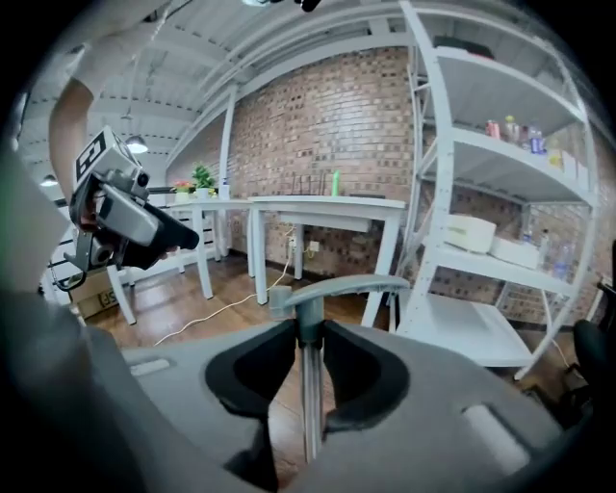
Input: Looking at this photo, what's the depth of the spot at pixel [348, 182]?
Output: about 1.08 metres
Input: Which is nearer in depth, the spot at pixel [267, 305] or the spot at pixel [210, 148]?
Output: the spot at pixel [267, 305]
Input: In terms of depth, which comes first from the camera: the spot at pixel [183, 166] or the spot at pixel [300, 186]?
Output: the spot at pixel [300, 186]
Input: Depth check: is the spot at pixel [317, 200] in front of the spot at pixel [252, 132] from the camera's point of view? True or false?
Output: true
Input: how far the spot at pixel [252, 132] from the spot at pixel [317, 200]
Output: about 1.67 metres
